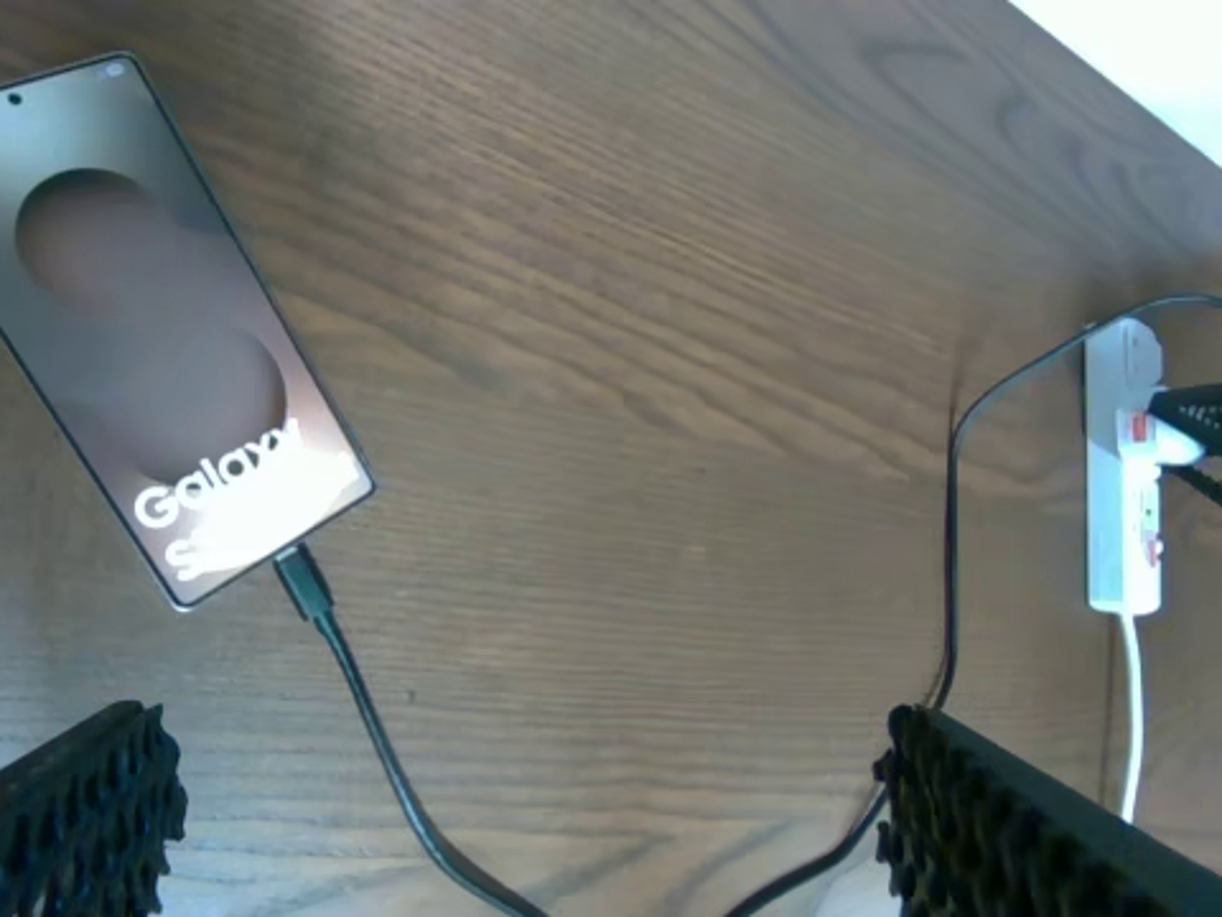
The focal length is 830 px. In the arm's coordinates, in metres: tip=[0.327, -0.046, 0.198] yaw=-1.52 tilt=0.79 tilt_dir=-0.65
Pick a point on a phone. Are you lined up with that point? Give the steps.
Phone: pixel (47, 169)
Where the gripper would land if lowered straight down: (199, 626)
Error right in the picture: about -0.053 m
Error up in the picture: about 0.138 m
Picture right, in the arm's axes = (cos(yaw), sin(yaw)) = (cos(-1.52), sin(-1.52)) = (0.051, -0.999)
Picture up, in the arm's axes = (-sin(yaw), cos(yaw)) = (0.999, 0.051)
Move = error right * picture right + error up * picture up = -0.053 * (0.051, -0.999) + 0.138 * (0.999, 0.051) = (0.135, 0.060) m
New position = tip + move = (0.327, -0.046) + (0.135, 0.060) = (0.462, 0.014) m
Distance to move = sqrt(0.135^2 + 0.060^2) = 0.148 m
Lined up (within 0.02 m)? 0.148 >= 0.02, so no
